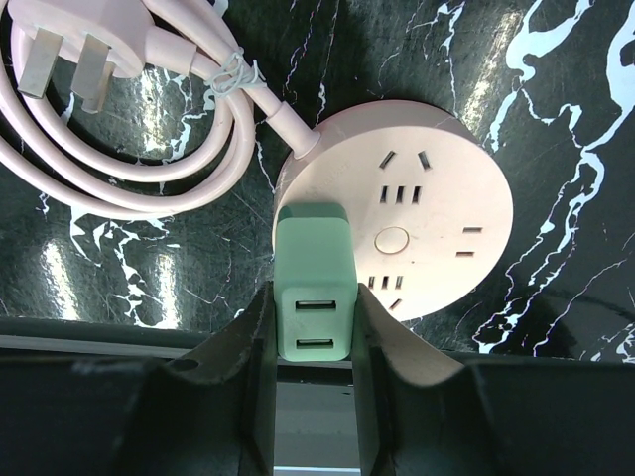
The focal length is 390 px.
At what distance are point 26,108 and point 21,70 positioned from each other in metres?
0.017

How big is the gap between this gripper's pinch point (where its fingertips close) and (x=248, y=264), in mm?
66

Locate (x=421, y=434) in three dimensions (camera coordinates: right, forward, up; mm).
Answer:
(14, 52, -26)

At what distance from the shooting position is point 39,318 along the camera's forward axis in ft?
0.721

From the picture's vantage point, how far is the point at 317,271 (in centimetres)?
11.9

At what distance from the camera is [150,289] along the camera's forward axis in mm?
210

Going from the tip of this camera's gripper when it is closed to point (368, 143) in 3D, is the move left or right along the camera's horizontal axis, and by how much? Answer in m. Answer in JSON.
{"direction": "right", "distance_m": 0.018}

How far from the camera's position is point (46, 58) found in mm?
114

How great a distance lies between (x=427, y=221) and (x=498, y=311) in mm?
115

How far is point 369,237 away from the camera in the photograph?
15.9 centimetres

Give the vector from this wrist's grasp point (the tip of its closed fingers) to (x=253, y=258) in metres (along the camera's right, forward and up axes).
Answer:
(-0.033, 0.052, 0.011)

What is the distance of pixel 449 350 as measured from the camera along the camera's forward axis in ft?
0.842

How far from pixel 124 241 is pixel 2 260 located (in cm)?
6.4

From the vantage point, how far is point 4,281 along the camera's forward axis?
202mm

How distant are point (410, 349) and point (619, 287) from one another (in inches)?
8.40

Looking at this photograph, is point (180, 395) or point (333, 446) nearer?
point (180, 395)

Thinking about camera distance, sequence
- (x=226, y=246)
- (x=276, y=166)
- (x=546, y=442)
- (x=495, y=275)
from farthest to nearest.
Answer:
(x=495, y=275), (x=226, y=246), (x=276, y=166), (x=546, y=442)

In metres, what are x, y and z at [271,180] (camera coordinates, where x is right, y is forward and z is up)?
(-0.023, 0.175, 0.028)

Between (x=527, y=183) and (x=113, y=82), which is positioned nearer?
(x=113, y=82)

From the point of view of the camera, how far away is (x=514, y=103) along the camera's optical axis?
6.29 inches

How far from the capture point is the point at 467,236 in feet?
0.530

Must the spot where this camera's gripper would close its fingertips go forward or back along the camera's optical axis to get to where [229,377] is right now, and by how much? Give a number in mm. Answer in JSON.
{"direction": "back", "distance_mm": 84}

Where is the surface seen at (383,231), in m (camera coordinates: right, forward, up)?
(0.025, 0.158, 0.004)

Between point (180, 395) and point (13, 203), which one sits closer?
point (180, 395)

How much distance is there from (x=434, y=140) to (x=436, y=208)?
0.029 meters

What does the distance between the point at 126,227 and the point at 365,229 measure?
11.5 centimetres

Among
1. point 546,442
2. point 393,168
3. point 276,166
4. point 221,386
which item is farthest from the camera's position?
point 276,166
